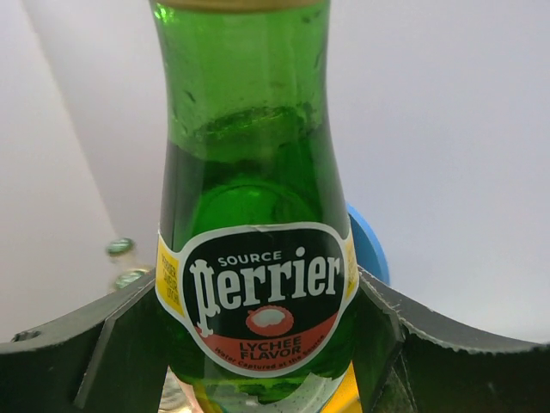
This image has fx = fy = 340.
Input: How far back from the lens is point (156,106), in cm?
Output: 56.8 centimeters
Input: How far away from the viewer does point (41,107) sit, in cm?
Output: 57.0 centimeters
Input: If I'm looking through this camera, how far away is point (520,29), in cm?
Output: 49.5 centimeters
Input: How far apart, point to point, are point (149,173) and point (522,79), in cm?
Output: 66.2 centimeters
